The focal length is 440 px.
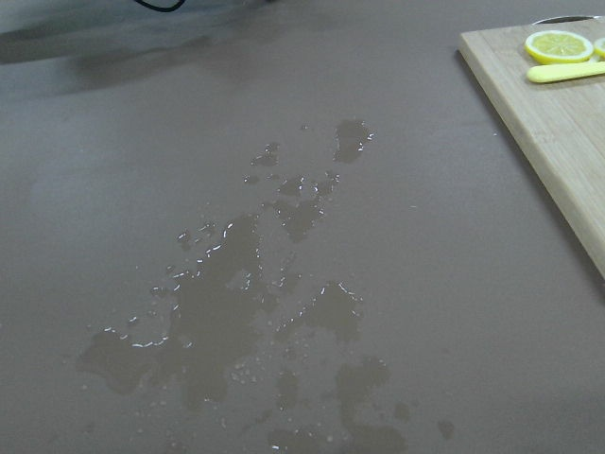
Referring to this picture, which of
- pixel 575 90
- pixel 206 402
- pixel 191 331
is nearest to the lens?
pixel 206 402

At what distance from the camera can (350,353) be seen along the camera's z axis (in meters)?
0.257

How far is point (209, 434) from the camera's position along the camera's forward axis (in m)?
0.234

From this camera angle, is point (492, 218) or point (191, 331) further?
point (492, 218)

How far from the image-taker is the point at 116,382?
0.259m

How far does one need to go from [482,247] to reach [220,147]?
0.788ft

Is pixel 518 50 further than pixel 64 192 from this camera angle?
Yes

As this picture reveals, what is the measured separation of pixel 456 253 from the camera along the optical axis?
0.296 m

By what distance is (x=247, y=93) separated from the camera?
1.504ft

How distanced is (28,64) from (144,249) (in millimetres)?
394

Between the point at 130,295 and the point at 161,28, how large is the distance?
43.3 cm

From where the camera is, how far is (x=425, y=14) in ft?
1.770

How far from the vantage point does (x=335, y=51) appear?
500 mm

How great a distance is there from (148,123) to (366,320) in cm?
30.4

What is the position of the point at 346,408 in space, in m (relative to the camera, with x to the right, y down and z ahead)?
(0.023, 0.099, 0.236)

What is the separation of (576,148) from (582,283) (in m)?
0.113

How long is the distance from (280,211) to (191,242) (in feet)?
0.233

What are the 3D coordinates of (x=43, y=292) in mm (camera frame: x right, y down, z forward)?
(-185, 47, 309)

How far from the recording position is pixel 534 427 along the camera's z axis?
0.220 m

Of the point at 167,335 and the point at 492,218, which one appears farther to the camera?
the point at 492,218

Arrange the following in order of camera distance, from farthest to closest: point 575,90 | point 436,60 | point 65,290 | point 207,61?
point 207,61 > point 436,60 > point 575,90 > point 65,290

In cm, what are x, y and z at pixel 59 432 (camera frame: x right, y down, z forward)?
(-13.6, 11.5, 24.2)

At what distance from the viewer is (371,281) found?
28.8cm
